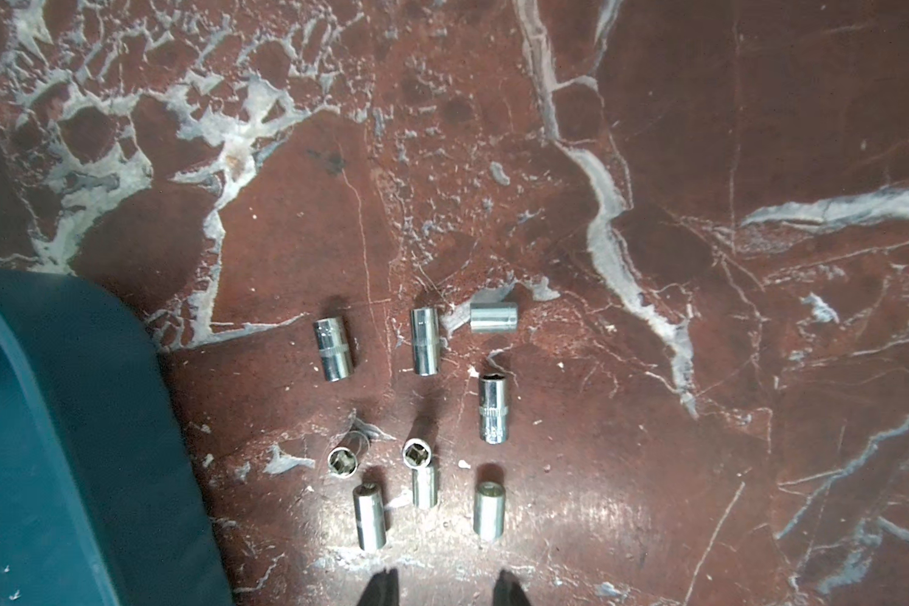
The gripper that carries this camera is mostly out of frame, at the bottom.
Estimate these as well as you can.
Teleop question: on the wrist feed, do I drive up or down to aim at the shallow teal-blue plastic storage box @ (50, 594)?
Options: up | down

down

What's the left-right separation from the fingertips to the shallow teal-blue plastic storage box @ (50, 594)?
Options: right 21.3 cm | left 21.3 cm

left 21.3 cm

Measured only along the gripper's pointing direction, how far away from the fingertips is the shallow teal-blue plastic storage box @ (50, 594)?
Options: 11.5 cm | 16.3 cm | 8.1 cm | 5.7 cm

8.1 cm

